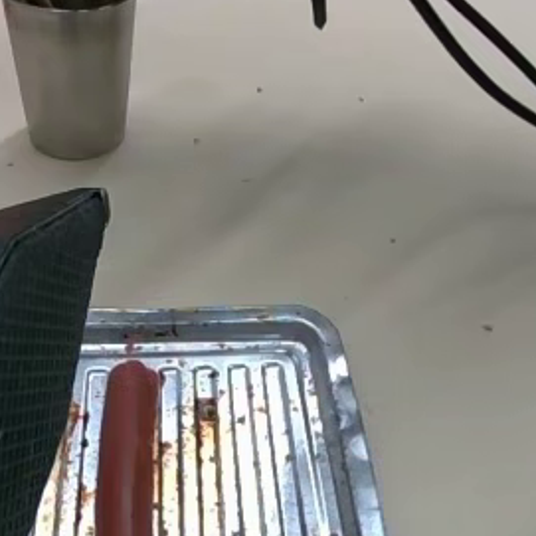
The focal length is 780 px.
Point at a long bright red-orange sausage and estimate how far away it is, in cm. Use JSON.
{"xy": [119, 497], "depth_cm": 23.0}
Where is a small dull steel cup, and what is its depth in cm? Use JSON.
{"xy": [70, 60], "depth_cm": 33.2}
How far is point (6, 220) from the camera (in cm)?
8.3
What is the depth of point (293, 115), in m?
0.42
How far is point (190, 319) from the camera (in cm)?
29.0
